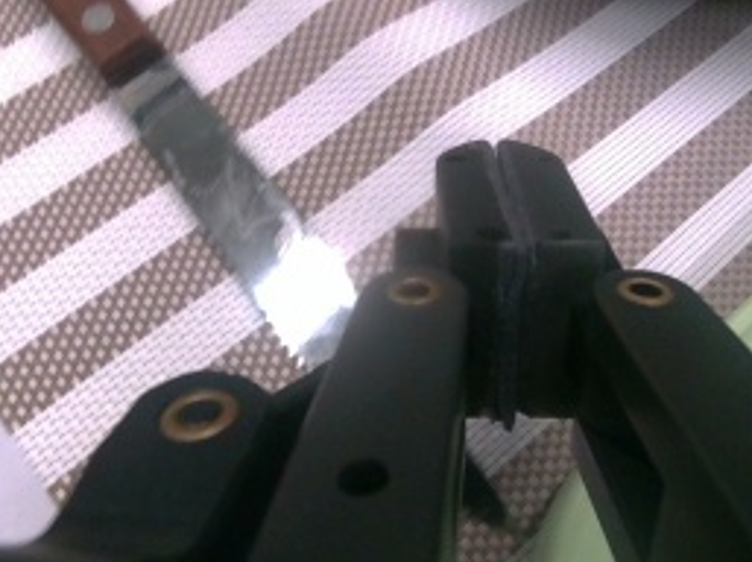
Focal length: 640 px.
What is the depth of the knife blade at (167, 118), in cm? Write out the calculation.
True size ≈ 1.5 cm
Endpoints: (138, 141), (201, 93)
Size in the image = √((201 − 138)² + (141 − 93)²) = 79 px
Distance = focal length × true size / size in the image = 640 × 1.5 / 79 = 12.2 cm
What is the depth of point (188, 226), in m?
0.12
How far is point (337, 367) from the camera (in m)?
0.07
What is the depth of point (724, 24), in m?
0.14
